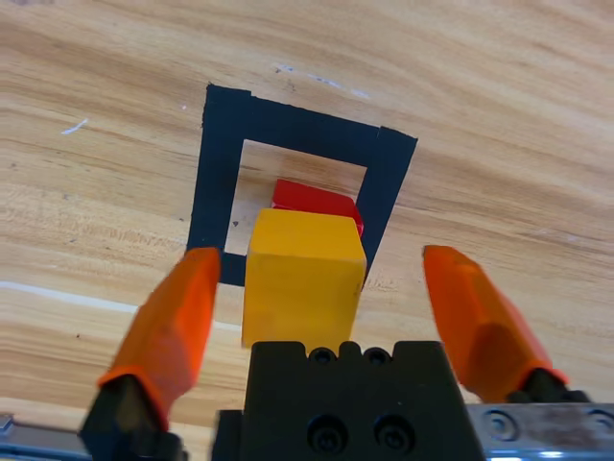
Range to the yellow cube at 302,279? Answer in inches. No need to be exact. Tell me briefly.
Seen from the camera, the yellow cube at 302,279 lies at a depth of 5 in.
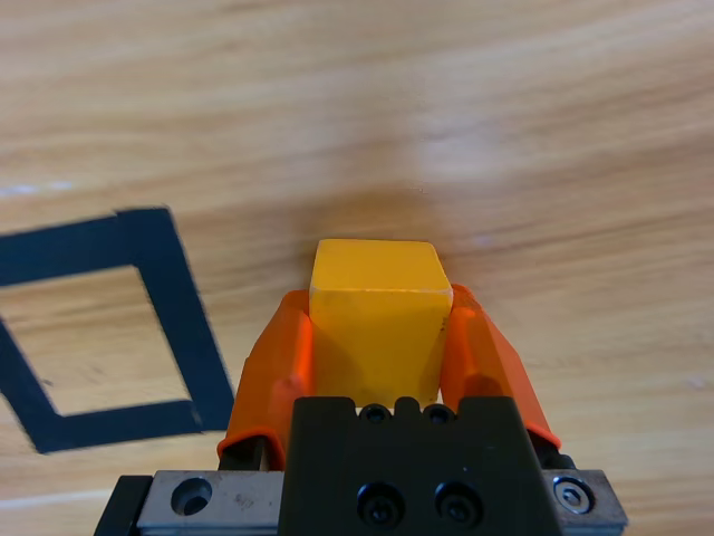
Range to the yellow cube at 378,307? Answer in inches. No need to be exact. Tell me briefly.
Seen from the camera, the yellow cube at 378,307 lies at a depth of 5 in.
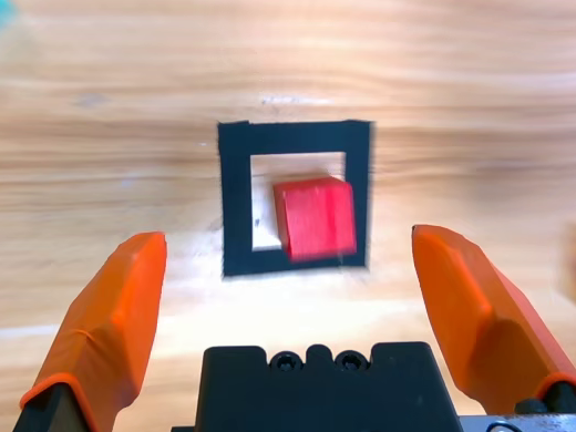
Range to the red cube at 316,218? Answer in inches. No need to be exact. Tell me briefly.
Seen from the camera, the red cube at 316,218 lies at a depth of 10 in.
